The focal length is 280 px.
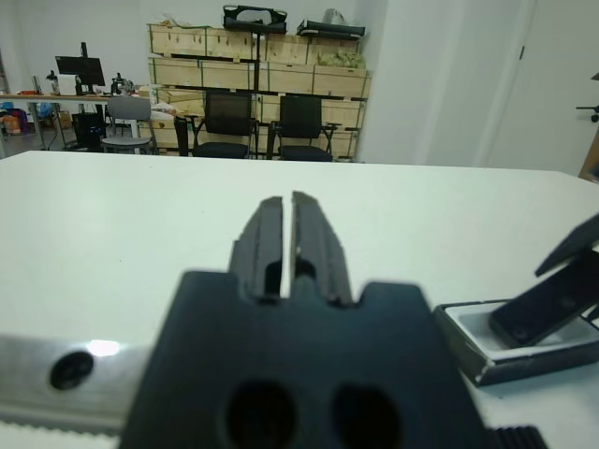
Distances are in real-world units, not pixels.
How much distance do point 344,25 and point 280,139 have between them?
1.370 metres

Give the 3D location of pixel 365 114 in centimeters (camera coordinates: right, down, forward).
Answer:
(82.7, -116.0, 285.6)

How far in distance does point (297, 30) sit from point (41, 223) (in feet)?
10.857

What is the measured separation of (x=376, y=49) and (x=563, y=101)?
169.2cm

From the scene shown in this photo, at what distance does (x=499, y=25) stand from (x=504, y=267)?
11.042ft

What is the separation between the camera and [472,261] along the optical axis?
0.309 meters

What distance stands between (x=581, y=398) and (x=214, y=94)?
292.9 cm

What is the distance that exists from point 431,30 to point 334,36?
35.89 inches

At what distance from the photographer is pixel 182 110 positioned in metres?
2.760

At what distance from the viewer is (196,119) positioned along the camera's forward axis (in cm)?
275.2

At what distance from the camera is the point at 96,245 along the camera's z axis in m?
0.297

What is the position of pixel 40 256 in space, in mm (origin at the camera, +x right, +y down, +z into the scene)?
(-245, 30, 273)

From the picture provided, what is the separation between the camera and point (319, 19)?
119.34 inches

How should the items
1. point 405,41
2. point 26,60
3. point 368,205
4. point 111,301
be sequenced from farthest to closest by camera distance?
point 26,60 → point 405,41 → point 368,205 → point 111,301

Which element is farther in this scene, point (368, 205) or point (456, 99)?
point (456, 99)

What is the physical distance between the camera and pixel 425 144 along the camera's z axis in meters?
2.937

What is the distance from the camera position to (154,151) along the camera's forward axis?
2.721 metres

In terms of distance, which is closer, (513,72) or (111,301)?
(111,301)

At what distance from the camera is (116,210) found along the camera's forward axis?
375mm

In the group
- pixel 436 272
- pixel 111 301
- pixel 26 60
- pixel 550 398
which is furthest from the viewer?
pixel 26 60

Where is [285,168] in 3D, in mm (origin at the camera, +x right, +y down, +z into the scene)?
(1, -128, 610)

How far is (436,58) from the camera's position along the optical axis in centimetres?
261.9
